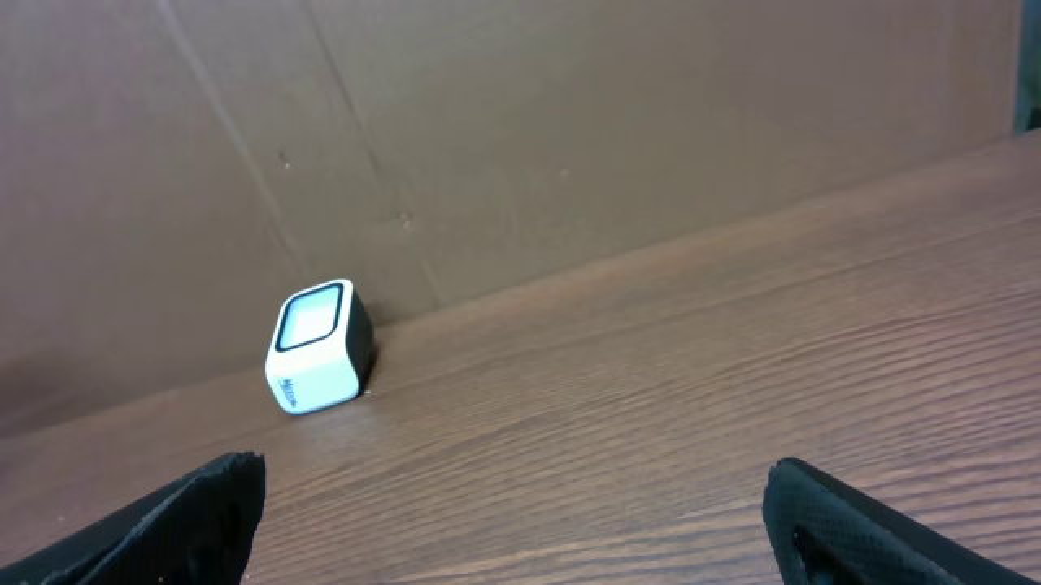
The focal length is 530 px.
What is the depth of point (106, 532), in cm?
6.4
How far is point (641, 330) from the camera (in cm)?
46.4
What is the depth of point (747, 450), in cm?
31.3
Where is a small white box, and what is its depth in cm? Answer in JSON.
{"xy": [322, 342], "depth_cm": 51.7}
